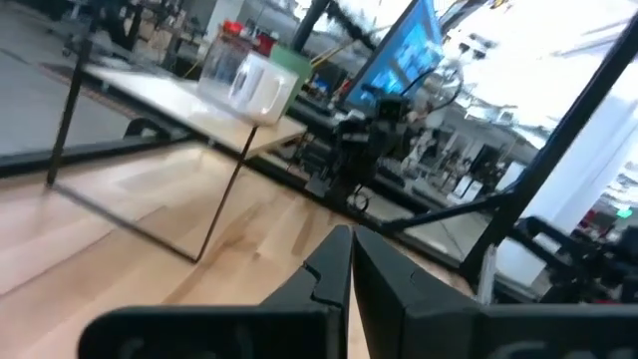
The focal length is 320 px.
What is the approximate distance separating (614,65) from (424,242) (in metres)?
0.65

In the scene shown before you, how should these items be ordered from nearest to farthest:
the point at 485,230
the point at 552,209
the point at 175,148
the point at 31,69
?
1. the point at 175,148
2. the point at 485,230
3. the point at 31,69
4. the point at 552,209

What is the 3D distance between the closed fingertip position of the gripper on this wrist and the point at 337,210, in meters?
0.83

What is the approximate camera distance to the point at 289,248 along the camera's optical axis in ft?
2.00

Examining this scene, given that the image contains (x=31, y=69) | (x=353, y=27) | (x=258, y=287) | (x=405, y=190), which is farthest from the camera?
(x=31, y=69)

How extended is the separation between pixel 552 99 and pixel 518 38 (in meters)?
0.95

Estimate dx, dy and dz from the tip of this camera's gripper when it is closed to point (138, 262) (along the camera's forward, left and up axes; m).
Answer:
(0.291, 0.240, -0.081)

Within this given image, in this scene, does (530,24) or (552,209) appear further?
(530,24)

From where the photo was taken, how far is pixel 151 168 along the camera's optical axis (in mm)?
626

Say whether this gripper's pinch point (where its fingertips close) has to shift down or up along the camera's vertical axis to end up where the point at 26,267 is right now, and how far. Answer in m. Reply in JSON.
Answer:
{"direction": "down", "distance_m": 0.066}

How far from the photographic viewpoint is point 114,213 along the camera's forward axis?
460 mm

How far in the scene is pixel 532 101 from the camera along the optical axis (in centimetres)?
445.3

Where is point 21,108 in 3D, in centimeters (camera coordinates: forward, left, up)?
(189.0, 177.5, 44.3)

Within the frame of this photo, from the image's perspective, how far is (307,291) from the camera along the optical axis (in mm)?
63

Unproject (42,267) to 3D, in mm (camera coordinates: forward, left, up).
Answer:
(329, 288, -87)

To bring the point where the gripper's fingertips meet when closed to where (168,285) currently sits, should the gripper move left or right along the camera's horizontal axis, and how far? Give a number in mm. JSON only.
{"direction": "left", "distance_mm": 196}

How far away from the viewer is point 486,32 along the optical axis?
170.65 inches

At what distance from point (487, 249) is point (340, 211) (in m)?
0.42

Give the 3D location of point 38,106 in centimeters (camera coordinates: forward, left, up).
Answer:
(199.2, 176.7, 47.9)

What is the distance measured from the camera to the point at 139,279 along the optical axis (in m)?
0.38

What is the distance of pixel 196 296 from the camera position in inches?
15.60

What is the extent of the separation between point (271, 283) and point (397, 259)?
1.465 feet

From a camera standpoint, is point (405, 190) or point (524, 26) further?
point (524, 26)

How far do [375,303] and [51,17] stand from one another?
4.94 metres

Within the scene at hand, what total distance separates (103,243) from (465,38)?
16.762ft

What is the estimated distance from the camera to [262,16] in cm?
337.4

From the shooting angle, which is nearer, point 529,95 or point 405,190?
point 405,190
